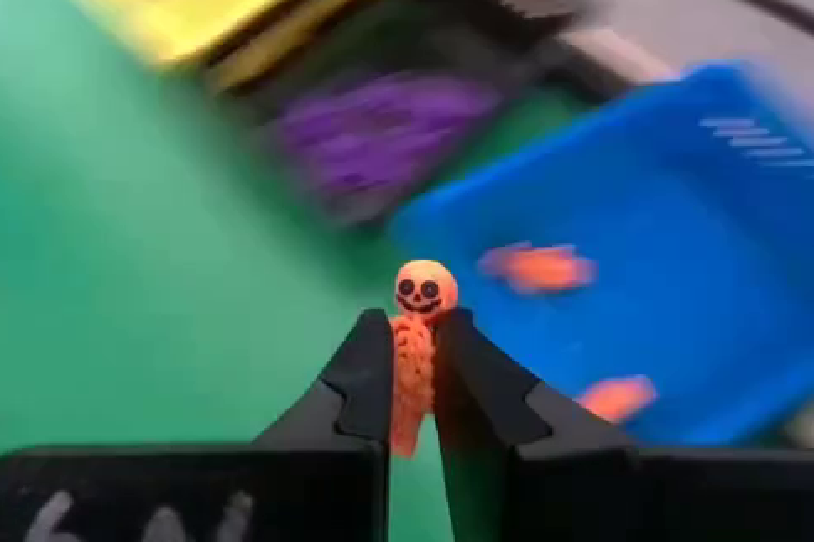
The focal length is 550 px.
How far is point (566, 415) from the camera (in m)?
0.066
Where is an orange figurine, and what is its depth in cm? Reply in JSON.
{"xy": [412, 349], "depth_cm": 9.8}
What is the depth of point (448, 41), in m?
0.299
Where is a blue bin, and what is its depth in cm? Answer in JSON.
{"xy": [660, 257], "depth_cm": 23.7}
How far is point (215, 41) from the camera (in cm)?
25.8
